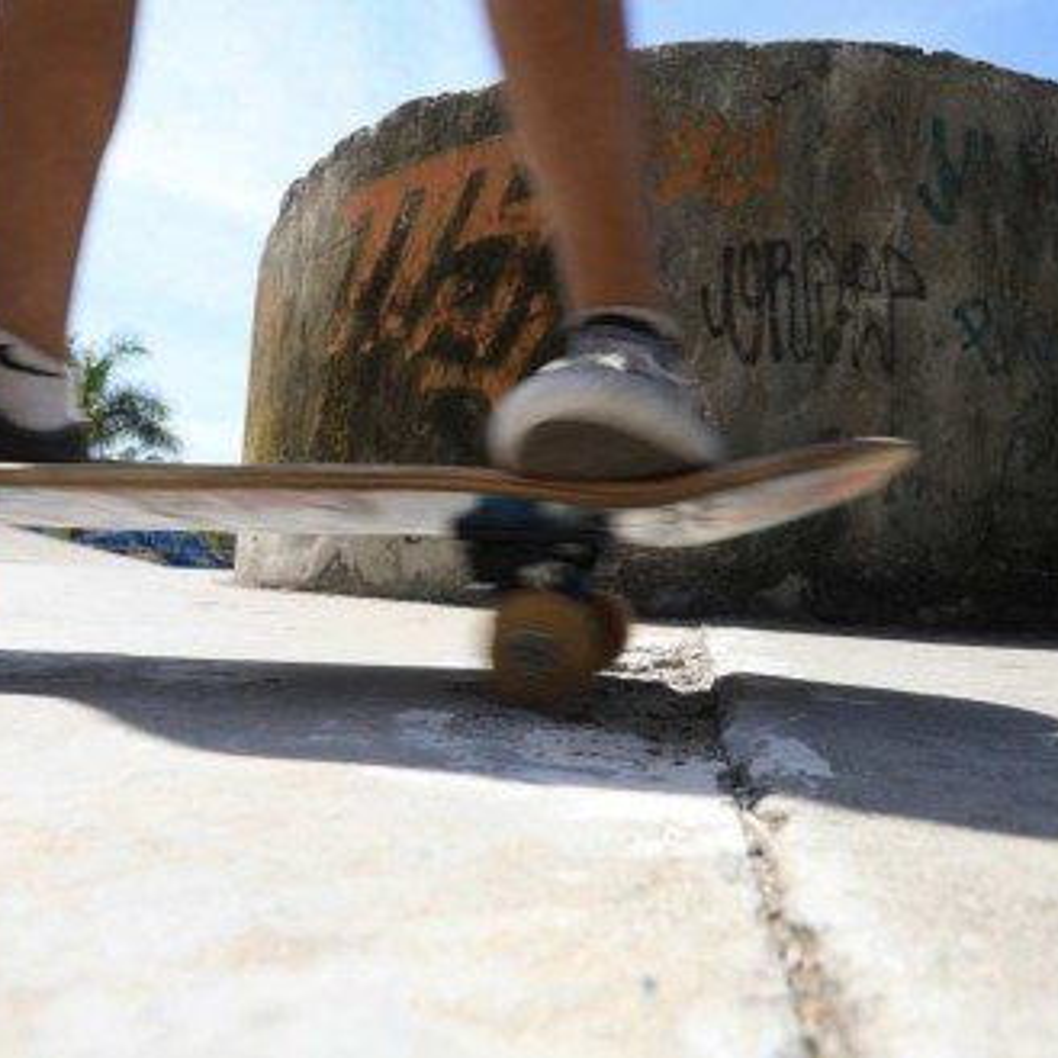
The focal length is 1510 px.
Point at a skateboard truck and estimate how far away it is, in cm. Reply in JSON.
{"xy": [545, 596], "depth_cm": 74.7}
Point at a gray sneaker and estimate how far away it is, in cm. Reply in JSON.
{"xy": [606, 410], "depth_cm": 73.7}
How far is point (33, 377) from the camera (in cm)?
90.6
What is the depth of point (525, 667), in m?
0.738
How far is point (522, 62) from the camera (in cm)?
78.3
